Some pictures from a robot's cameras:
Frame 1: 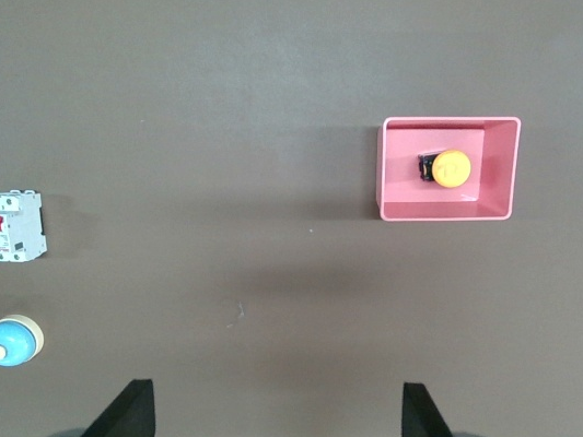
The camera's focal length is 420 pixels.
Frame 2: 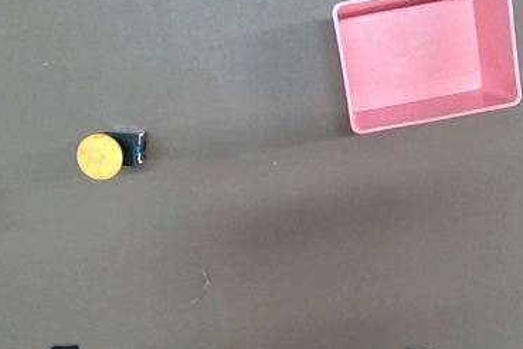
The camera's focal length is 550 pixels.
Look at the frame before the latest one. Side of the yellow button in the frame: right.
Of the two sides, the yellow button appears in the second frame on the left.
